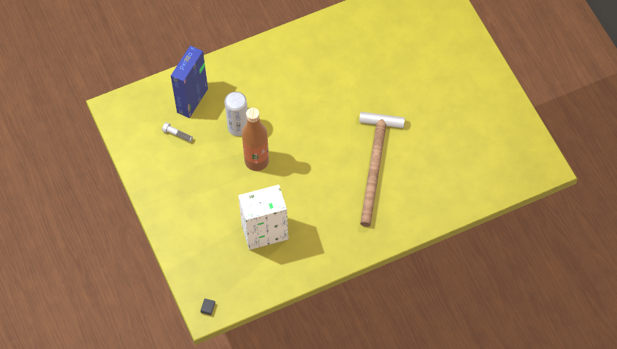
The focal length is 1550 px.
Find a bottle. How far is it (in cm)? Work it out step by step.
Location: (255, 142)
Endpoints: (242, 140), (267, 138)
Apparent size = √((267 - 242)² + (140 - 138)²) = 25 px
Physical size ≈ 5.8 cm
Depth = focal length × physical size / apparent size = 1550 × 5.8 / 25 = 359.6 cm
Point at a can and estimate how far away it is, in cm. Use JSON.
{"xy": [236, 112], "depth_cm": 372.8}
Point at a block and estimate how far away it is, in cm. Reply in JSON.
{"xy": [207, 307], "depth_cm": 360.9}
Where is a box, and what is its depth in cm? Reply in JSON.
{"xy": [189, 81], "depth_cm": 374.4}
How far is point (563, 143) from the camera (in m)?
4.839
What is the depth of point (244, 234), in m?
3.697
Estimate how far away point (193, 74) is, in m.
3.747
